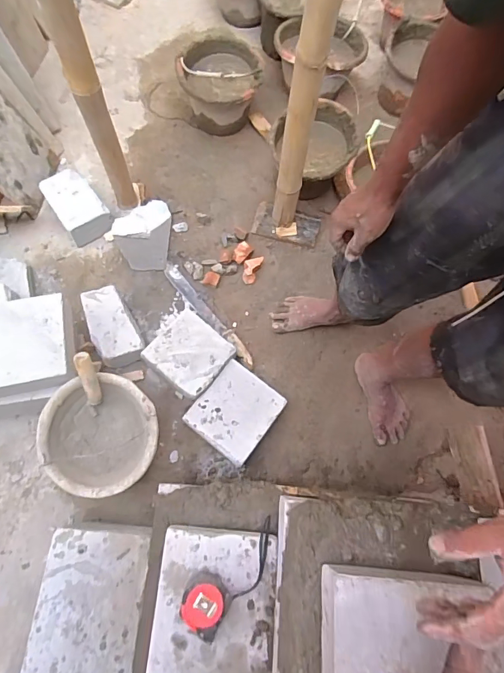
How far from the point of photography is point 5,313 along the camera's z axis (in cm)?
94.9

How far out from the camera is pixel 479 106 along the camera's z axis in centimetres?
42.9

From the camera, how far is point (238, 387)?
1089mm

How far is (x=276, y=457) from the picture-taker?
1105 mm

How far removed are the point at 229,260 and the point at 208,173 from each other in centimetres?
38.4

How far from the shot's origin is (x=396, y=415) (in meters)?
1.158

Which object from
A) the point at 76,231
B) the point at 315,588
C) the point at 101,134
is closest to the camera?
the point at 315,588

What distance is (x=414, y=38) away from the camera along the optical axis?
1.486 m

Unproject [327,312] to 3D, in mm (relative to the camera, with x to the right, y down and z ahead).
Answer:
(211, -73, 1165)

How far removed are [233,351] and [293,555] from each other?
58.5 centimetres

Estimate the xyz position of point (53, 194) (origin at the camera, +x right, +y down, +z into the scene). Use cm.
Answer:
(-61.0, -43.9, 123.0)

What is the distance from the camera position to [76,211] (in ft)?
4.029

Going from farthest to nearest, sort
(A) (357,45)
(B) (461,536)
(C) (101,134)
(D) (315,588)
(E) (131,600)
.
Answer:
(A) (357,45) > (C) (101,134) > (E) (131,600) > (D) (315,588) > (B) (461,536)

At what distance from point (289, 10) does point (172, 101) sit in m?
0.598

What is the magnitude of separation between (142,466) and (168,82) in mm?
1432

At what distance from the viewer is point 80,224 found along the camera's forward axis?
1.212m

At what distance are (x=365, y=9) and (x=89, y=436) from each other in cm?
203.5

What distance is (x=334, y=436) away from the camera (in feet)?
3.750

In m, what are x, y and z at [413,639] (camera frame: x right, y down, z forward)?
(0.188, 0.353, 0.508)

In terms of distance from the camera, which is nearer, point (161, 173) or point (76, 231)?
point (76, 231)

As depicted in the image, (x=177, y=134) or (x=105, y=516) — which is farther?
(x=177, y=134)

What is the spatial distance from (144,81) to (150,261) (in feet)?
2.851

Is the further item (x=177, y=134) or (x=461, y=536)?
(x=177, y=134)
